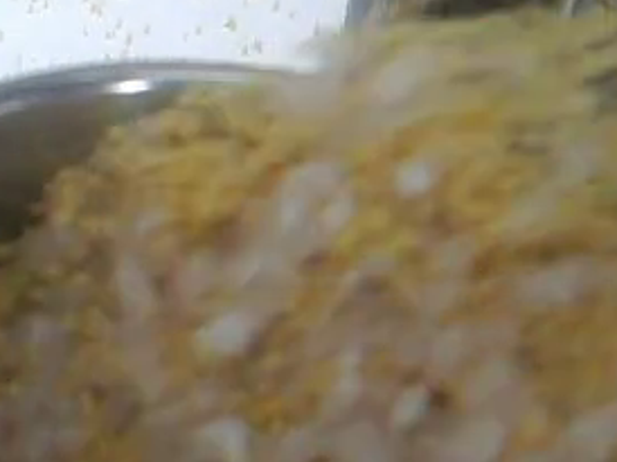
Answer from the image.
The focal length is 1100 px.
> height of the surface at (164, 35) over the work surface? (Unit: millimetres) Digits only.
0
